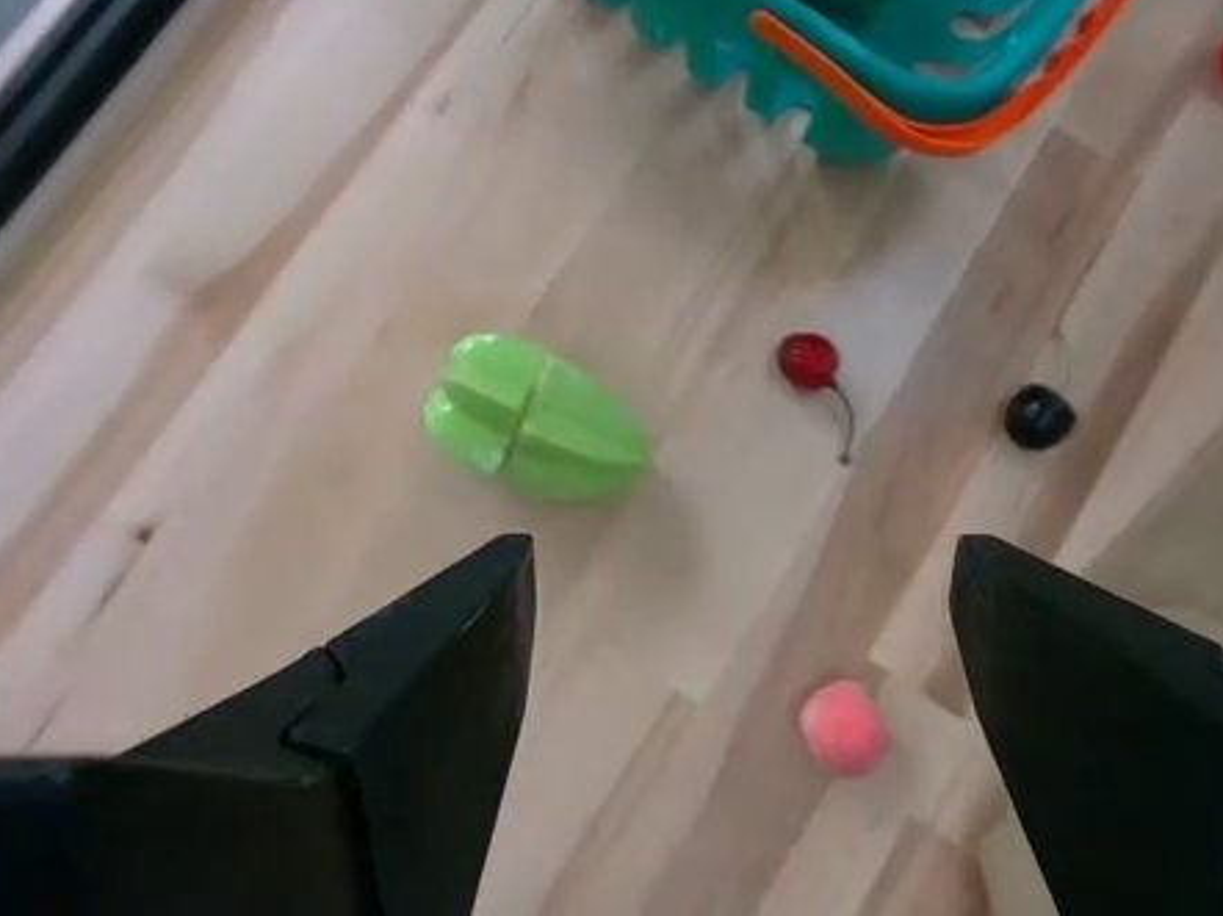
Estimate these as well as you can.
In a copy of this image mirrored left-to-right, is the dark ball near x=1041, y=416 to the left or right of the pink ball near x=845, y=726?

left

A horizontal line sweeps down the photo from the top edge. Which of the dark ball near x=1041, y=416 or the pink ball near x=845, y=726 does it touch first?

the dark ball

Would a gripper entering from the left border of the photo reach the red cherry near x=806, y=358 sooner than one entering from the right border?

no

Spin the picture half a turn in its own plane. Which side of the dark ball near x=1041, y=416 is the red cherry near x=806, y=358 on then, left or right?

right

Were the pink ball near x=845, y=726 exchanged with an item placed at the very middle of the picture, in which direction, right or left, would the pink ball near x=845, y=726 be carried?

left

